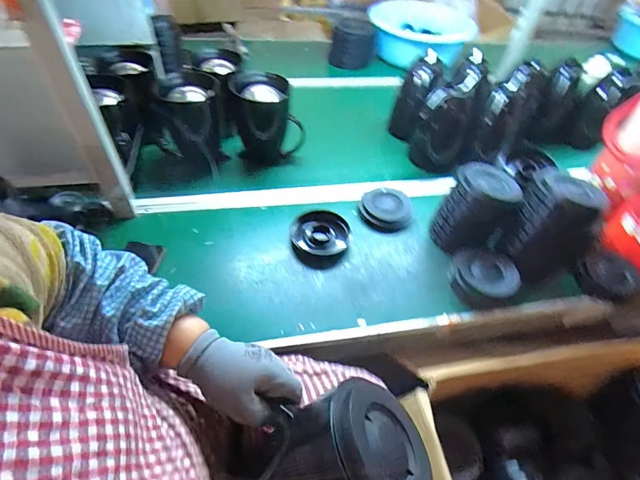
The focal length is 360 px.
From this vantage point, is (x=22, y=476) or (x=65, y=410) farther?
(x=65, y=410)

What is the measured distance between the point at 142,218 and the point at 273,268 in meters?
0.301

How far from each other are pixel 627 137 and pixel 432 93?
1.367 ft

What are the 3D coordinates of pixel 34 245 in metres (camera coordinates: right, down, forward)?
(-0.250, 0.005, 0.318)

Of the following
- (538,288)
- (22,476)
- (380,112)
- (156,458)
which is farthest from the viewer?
(380,112)

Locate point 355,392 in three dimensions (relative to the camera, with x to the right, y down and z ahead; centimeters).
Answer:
(3.2, 14.0, 33.3)

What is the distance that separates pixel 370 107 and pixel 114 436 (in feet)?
3.485

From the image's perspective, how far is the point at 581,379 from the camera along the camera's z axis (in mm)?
748

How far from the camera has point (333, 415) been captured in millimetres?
324

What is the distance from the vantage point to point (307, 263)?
720mm

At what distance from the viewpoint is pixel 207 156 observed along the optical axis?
2.957 feet

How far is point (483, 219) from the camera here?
2.351 feet

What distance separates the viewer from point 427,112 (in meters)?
0.865

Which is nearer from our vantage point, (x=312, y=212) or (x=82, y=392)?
(x=82, y=392)

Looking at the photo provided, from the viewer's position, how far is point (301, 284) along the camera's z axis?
69.2 cm

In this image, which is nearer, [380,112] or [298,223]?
[298,223]

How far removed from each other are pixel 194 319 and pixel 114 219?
1.609ft

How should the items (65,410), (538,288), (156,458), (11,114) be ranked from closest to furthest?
(65,410) < (156,458) < (11,114) < (538,288)

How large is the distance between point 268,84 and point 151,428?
726mm

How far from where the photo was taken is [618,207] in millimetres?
816

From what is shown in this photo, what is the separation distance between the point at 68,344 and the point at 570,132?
51.59 inches

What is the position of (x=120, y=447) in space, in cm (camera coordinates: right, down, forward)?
(-13.2, 13.6, 23.9)

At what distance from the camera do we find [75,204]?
28.76 inches
